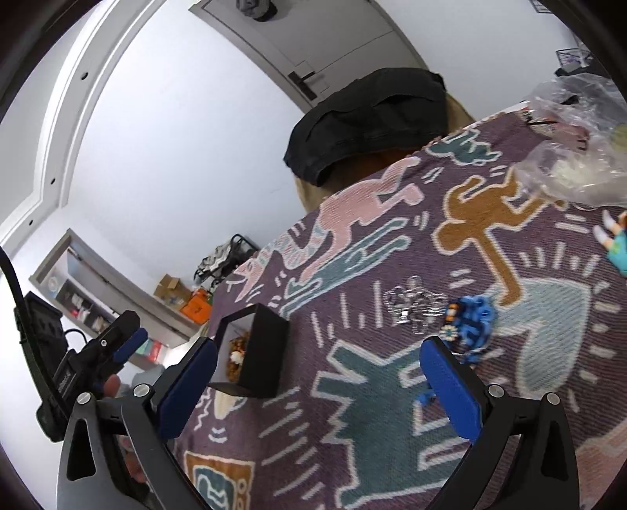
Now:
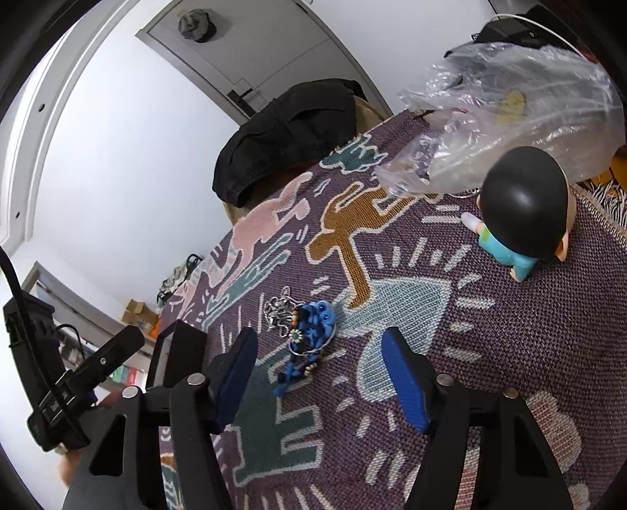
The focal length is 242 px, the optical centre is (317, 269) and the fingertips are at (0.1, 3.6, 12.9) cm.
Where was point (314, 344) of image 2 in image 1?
[474, 343]
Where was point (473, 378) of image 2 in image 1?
[611, 372]
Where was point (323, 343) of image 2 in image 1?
[485, 342]
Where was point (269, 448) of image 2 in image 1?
[398, 463]
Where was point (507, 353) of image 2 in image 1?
out of view
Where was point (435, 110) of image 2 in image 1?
[558, 123]
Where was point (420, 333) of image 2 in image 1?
[572, 332]
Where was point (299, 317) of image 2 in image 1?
[457, 312]
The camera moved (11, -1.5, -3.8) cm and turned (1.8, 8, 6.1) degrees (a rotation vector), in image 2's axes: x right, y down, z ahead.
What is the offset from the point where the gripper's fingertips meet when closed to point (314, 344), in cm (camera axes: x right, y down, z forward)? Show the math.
In image 1: (474, 343)
Lens distortion: too large to triangulate
Estimated depth ~ 20.9 cm
Right of the camera ~ -0.2 cm
Down from the camera ~ 6.7 cm
From the fingertips = (right, down, depth) - fingertips = (-0.2, 6.7, 20.9) - (0.1, 3.6, 12.9) = (-0.3, 3.1, 8.0) cm
Would the fingertips close on that exact spot? no
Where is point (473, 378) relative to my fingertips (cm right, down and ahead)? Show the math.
In image 1: (611, 372)
Lens distortion: too large to triangulate
Estimated depth ~ 12.0 cm
Right of the camera ~ 10.0 cm
Down from the camera ~ 6.9 cm
From the fingertips = (right, down, depth) - fingertips = (10.0, 6.9, 12.0) - (0.1, 3.6, 12.9) = (9.9, 3.3, -0.9) cm
Would the fingertips close on that exact spot? no
